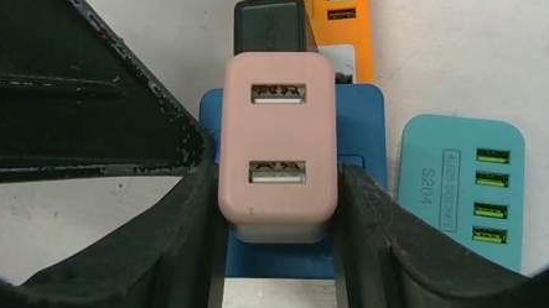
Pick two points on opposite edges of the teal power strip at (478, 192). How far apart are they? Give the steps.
Real size ≈ 4.9 cm
Edge pixels: (398, 188), (523, 195)
Size in the image = √((523 − 398)² + (195 − 188)²) = 125 px
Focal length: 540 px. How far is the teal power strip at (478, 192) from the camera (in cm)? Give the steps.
Depth = focal length × real size ÷ size in the image = 540 × 4.9 ÷ 125 = 21.2 cm
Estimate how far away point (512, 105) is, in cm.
25.0
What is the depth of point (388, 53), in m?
0.27
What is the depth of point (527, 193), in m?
0.24
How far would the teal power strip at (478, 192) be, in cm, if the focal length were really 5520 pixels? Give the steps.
Depth = focal length × real size ÷ size in the image = 5520 × 4.9 ÷ 125 = 216.4 cm
